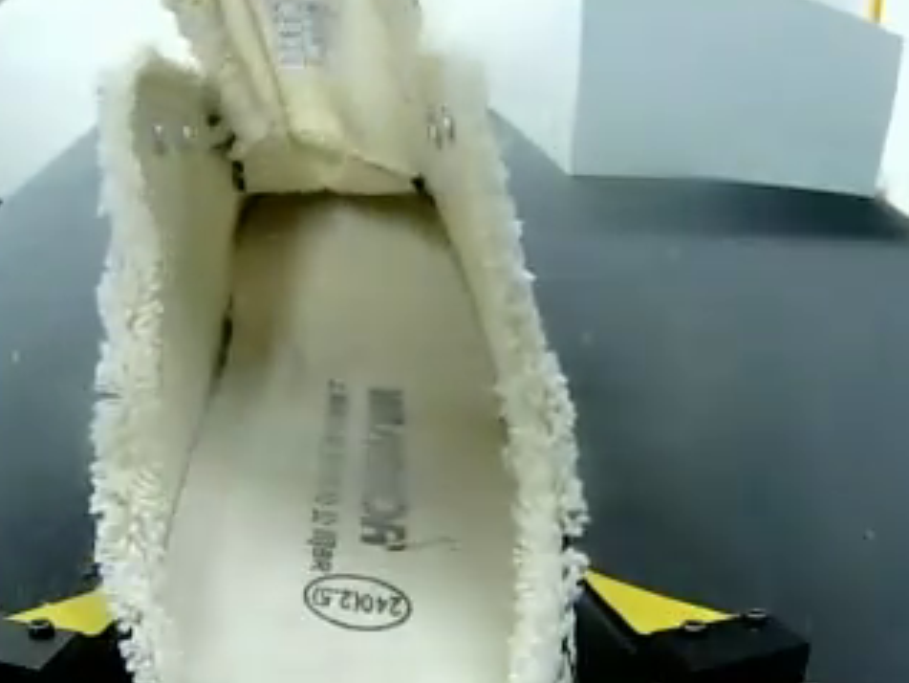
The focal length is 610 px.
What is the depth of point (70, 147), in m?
0.460
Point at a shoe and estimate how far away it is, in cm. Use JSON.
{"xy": [342, 509], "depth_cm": 11.3}
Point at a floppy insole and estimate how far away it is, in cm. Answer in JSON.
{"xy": [342, 581], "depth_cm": 9.8}
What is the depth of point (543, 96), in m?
0.355
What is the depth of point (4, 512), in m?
0.144
